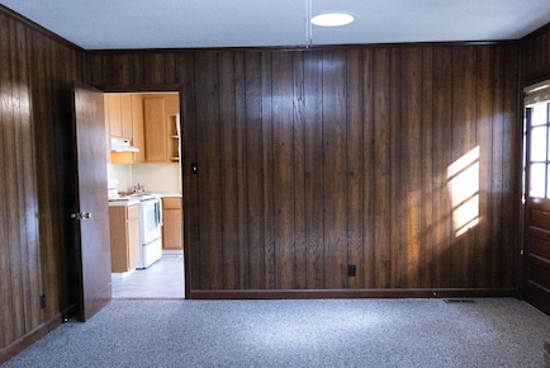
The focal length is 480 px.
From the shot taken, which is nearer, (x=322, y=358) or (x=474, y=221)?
(x=322, y=358)

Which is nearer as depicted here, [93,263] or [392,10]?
[392,10]

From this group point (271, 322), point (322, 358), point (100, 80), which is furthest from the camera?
point (100, 80)

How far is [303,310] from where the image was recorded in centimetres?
443

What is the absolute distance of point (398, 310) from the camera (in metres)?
4.36

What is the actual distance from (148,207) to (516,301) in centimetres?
463

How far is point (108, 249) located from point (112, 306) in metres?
0.57

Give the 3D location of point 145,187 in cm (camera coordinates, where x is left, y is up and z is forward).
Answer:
(215, -6, 796)

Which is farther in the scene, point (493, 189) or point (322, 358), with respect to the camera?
point (493, 189)

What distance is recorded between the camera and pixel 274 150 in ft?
15.7

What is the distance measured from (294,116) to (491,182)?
2038mm

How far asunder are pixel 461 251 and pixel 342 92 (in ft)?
6.46

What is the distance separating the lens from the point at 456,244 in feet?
15.5

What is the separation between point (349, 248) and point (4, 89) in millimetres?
3255

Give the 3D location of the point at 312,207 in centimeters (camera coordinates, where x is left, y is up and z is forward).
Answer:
(-37, -24, 479)

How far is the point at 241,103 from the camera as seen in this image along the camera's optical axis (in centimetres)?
480

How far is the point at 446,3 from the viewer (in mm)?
3558

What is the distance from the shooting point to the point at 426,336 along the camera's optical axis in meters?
3.65

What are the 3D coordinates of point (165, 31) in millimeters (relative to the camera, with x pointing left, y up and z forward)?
(933, 1297, 4168)

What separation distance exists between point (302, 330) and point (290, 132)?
6.35 feet

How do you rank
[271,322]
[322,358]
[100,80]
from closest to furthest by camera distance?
[322,358]
[271,322]
[100,80]

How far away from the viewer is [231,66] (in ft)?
15.7

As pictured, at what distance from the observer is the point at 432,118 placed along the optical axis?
470 centimetres
